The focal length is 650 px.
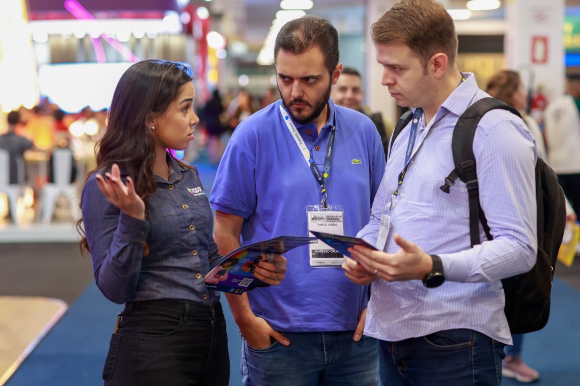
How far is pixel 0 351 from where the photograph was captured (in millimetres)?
4609

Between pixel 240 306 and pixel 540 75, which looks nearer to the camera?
pixel 240 306

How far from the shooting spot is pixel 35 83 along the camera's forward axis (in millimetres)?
12383

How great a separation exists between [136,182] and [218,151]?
1699 cm

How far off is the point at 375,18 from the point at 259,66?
4493cm

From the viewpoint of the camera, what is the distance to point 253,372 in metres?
2.03

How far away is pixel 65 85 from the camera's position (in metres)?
15.5

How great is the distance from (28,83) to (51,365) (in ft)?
29.5

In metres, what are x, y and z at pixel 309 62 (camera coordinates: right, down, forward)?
(0.06, -0.39, 1.94)

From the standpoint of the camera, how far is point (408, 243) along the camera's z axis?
1421 mm

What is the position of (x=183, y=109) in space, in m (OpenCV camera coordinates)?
(-0.33, -0.26, 1.99)

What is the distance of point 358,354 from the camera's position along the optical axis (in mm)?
2018

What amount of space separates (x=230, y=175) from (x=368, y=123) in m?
0.53

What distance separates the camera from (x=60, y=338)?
484 centimetres

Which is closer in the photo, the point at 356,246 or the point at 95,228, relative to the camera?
the point at 356,246

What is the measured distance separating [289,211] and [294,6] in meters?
16.9

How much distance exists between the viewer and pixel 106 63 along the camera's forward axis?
46.9ft

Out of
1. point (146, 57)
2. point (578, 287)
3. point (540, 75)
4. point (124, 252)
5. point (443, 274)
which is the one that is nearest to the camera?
point (443, 274)

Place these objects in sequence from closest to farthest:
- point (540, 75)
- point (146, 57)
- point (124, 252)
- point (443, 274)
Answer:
point (443, 274), point (124, 252), point (540, 75), point (146, 57)

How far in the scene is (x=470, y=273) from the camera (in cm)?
145

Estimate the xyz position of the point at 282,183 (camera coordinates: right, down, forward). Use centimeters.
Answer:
(-2, -3, 200)

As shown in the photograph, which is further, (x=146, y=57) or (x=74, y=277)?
(x=146, y=57)

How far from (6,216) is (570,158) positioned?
7.85m
